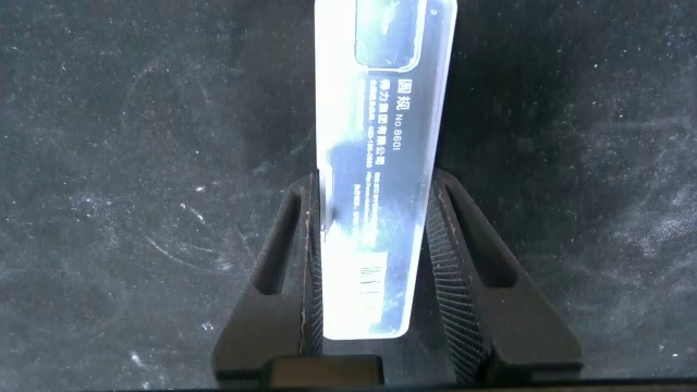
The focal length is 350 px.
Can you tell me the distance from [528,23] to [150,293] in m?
0.161

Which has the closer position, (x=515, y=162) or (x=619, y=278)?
(x=515, y=162)

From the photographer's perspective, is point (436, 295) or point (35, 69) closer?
point (35, 69)

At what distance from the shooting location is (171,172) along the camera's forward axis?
115 mm

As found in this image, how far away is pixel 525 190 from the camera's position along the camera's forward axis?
120mm

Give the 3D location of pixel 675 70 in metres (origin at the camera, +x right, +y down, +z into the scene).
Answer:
(0.096, -0.036, 0.100)

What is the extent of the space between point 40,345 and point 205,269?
9.2 cm

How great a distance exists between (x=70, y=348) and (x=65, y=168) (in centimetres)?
9.5

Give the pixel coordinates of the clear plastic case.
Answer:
[383,163]

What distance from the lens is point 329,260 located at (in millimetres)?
117

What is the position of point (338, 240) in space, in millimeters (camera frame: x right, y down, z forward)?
(-1, 15, 114)

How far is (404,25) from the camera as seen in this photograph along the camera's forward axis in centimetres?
8.5

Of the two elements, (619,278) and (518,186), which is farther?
(619,278)

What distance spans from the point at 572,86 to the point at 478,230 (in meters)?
0.054

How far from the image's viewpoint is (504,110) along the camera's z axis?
4.16 inches

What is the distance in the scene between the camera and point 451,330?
0.090 meters

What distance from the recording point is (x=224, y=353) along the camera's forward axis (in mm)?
66

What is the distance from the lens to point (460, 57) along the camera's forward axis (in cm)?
9.9
